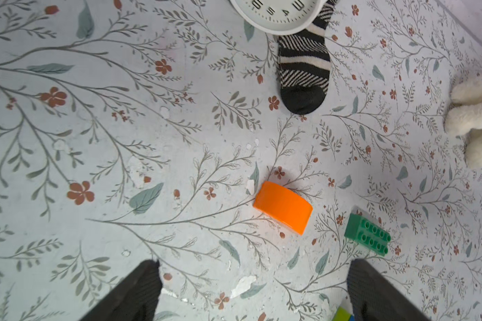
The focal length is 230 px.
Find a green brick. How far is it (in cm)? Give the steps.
Pixel: (361, 231)
Edges: (347, 223), (387, 244)
Apparent span = √((387 − 347)² + (244 − 223)²) = 45 px
True span ≈ 6.4 cm
Depth = focal length × true span / apparent span = 230 × 6.4 / 45 = 32.7 cm
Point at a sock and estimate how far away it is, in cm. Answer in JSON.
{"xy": [304, 59], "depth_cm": 28.5}
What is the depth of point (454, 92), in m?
0.445
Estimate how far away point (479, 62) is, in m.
0.521
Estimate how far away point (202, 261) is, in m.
0.229
